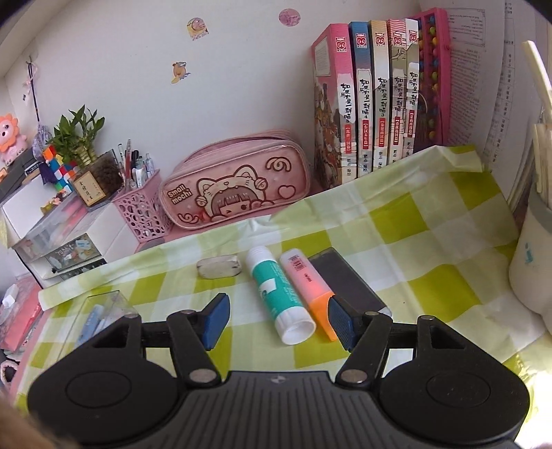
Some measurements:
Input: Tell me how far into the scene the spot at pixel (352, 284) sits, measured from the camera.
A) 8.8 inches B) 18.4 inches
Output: A)
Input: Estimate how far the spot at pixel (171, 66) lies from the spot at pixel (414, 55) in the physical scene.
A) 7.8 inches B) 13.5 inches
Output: B)
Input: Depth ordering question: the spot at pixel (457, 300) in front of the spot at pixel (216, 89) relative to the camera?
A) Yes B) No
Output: A)
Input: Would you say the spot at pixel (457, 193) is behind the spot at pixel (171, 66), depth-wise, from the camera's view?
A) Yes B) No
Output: B)
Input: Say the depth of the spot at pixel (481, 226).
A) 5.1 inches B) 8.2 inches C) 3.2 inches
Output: B)
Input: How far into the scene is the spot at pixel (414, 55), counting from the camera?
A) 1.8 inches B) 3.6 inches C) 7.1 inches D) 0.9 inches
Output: C)
